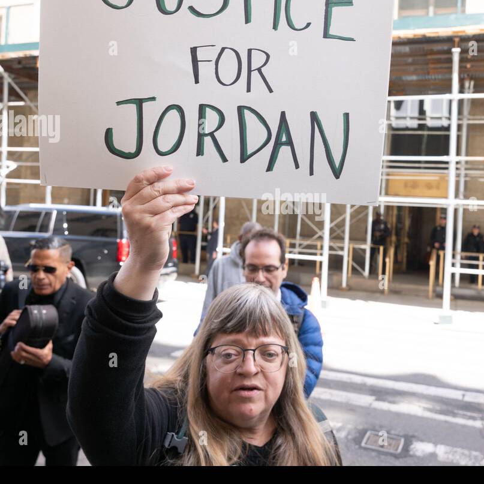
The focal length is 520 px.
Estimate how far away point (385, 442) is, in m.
4.254
